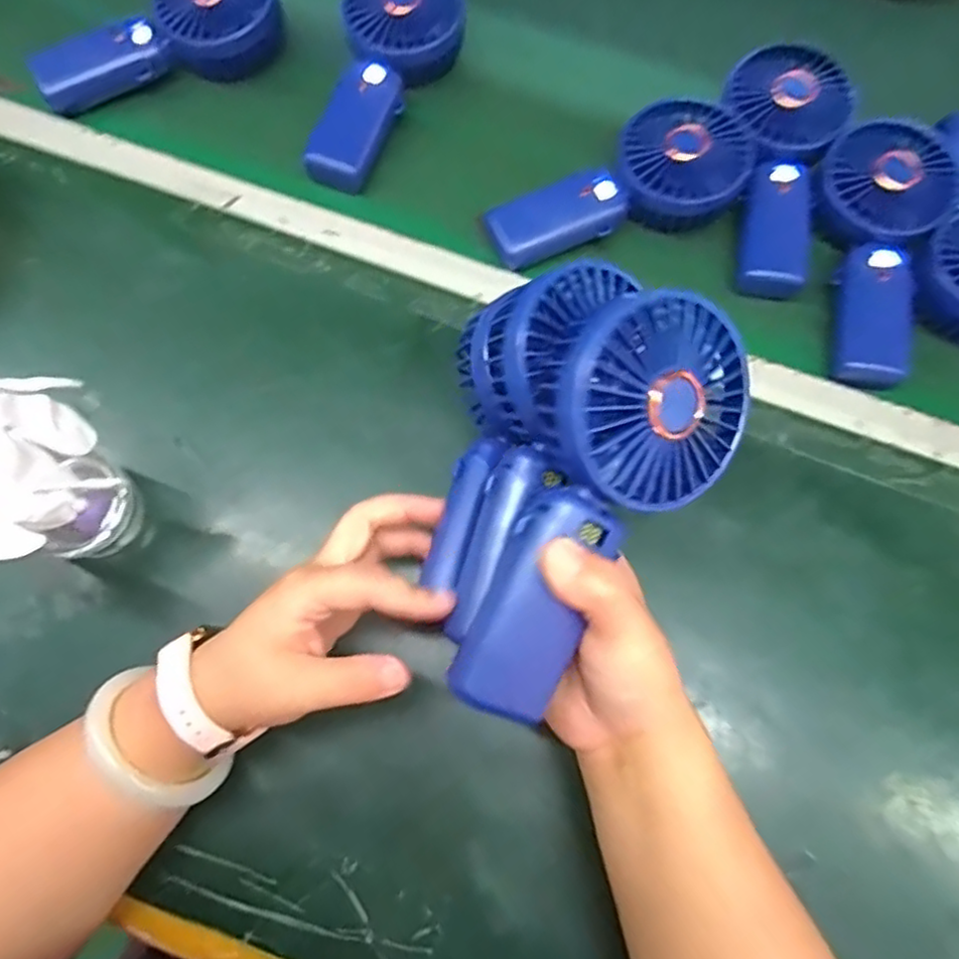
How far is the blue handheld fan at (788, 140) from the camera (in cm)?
46.1
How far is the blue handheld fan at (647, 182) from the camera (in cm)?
45.0
